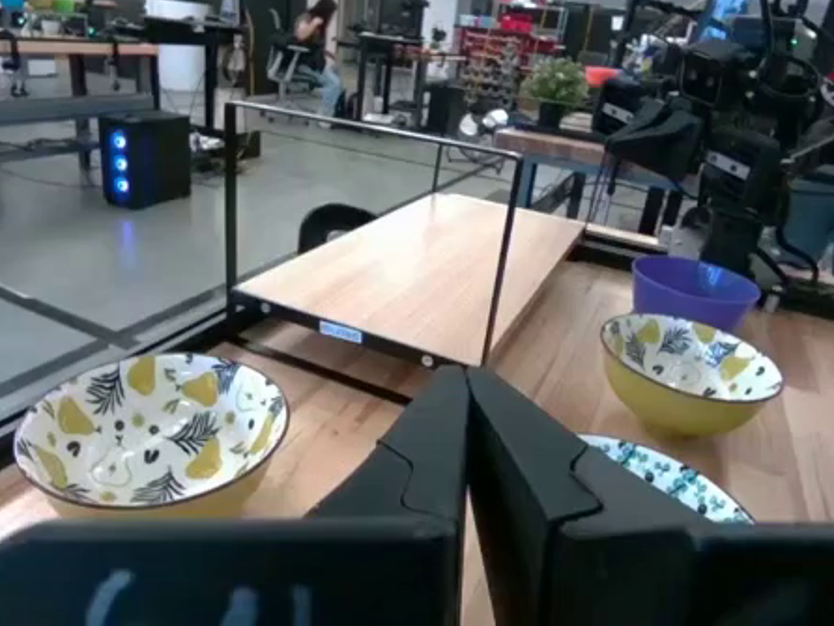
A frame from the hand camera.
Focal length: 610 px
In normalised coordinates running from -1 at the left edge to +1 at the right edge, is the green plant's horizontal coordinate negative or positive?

positive

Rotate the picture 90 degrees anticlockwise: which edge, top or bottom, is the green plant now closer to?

top

